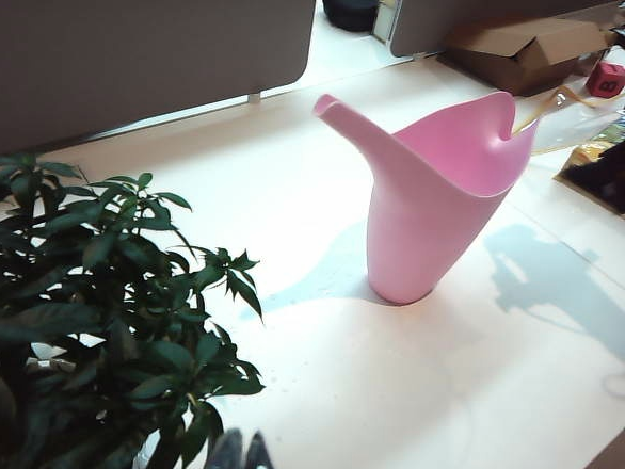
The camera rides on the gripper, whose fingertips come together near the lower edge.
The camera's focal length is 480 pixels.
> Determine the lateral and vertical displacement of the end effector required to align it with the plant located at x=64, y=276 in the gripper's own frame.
0.086 m to the left, 0.025 m down
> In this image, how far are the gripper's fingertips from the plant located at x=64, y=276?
0.138 m
